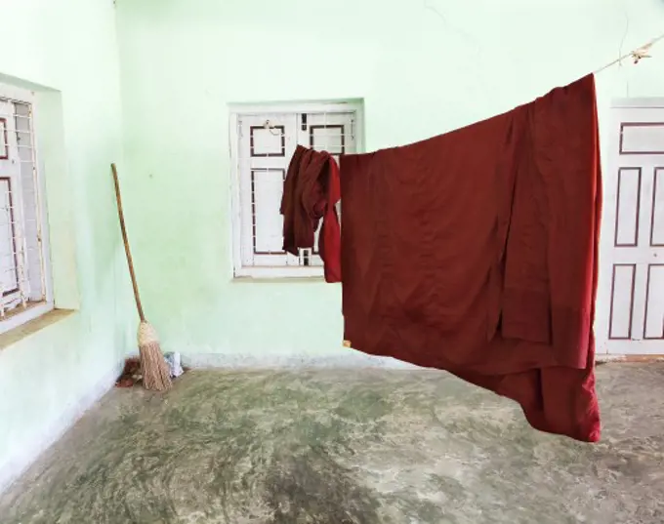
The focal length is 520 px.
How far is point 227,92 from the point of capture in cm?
340

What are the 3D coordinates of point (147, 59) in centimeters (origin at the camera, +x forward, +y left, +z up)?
(341, 121, 134)

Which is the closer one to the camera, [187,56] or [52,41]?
[52,41]

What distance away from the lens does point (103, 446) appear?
8.41 ft

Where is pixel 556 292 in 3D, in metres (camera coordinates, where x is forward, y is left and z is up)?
(1.24, -0.53, -0.07)

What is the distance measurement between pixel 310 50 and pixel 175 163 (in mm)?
1159

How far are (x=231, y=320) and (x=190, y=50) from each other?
182cm

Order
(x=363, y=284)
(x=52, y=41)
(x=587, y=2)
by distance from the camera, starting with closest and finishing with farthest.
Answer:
(x=363, y=284)
(x=52, y=41)
(x=587, y=2)

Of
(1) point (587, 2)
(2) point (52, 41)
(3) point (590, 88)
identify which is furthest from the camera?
(1) point (587, 2)

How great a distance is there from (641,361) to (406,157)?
9.25ft

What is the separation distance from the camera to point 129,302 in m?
3.57

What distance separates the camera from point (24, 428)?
7.81 ft

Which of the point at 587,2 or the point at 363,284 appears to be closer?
the point at 363,284

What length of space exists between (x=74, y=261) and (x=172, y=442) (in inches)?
44.5

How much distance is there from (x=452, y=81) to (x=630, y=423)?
88.8 inches

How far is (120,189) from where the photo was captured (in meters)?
3.47

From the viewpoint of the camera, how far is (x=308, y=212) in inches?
85.4

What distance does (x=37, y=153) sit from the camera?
2742mm

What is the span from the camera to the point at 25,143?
8.89 ft

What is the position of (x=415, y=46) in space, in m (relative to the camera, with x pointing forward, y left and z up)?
(3.31, -0.53, 1.38)

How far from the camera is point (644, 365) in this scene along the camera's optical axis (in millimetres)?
3551

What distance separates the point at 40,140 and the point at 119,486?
181cm

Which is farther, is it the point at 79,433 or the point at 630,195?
the point at 630,195
